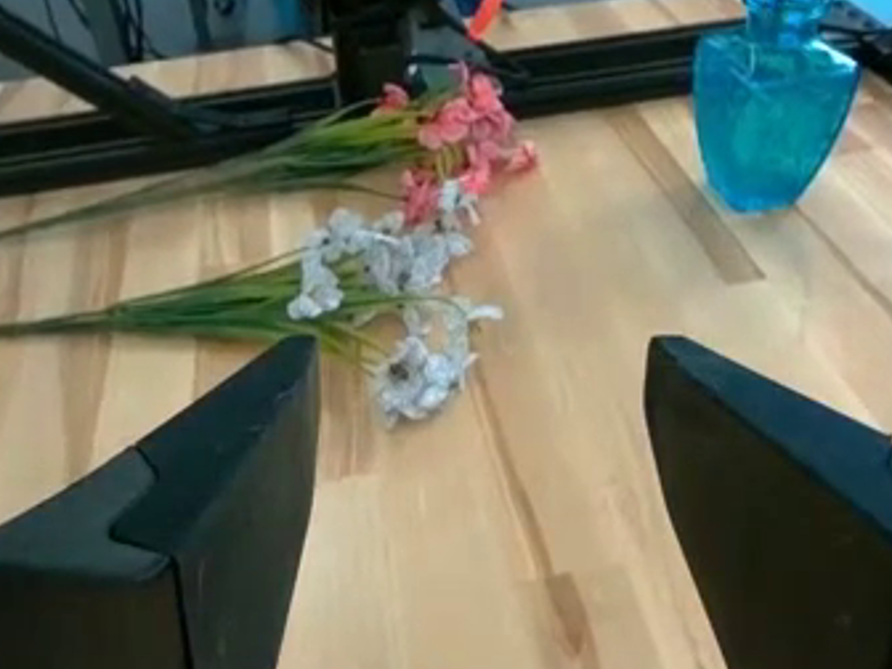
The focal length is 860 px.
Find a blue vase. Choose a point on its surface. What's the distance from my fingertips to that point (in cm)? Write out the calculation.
Where the fingertips would meet: at (505, 378), depth: about 10.9 cm
Blue vase: at (773, 80), depth: about 45.5 cm
Ahead = object depth - fingertip depth = 45.5 - 10.9 = 34.6 cm
Right of the fingertips: about 17.6 cm
Down from the fingertips: about -9.8 cm
Straight-line distance = sqrt(ahead^2 + right^2 + down^2) = sqrt(34.6^2 + 17.6^2 + (-9.8)^2) = 40.0 cm
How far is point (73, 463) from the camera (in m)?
0.394
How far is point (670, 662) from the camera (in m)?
0.301
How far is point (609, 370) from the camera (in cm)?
41.5
